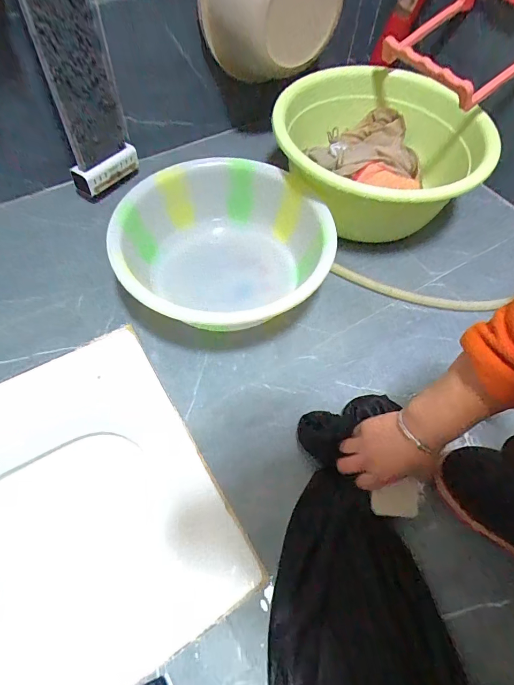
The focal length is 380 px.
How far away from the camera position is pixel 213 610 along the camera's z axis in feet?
1.498

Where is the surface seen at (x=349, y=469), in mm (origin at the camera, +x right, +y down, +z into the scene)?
(119, 164, 496)

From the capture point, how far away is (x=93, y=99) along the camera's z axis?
27.03 inches

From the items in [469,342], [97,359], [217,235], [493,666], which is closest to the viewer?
[469,342]

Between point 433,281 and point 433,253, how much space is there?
0.066m

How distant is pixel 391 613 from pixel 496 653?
121 millimetres

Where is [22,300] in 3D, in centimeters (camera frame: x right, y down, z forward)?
(-40.0, -7.2, 65.6)

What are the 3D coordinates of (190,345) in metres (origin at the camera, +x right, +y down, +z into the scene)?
(-0.109, 0.005, 0.632)

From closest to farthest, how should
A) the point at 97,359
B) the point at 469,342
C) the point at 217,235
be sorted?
the point at 469,342 → the point at 97,359 → the point at 217,235

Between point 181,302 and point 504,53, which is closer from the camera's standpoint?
point 181,302

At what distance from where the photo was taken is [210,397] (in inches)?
23.05

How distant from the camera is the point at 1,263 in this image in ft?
2.294

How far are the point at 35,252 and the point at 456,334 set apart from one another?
2.514ft

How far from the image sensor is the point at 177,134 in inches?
33.53

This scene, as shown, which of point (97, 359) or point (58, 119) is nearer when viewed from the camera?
point (97, 359)

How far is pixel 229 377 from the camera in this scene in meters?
0.607

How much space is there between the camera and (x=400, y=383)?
608 mm

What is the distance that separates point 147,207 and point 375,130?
1.715 feet

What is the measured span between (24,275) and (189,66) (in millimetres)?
565

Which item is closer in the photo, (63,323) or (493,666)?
(493,666)

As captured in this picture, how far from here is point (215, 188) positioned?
28.21 inches

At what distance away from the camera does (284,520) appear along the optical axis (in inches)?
19.75

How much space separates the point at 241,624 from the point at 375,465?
243mm
